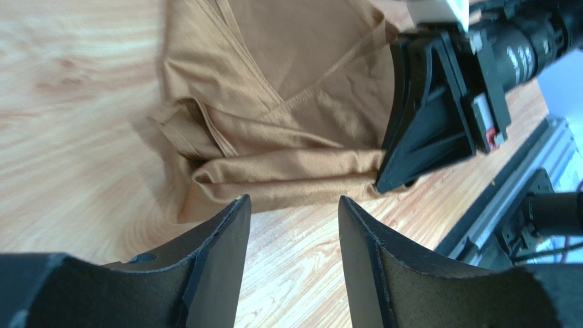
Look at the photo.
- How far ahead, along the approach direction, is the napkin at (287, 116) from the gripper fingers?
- 11.2 centimeters.
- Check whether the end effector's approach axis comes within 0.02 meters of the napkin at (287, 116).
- No.
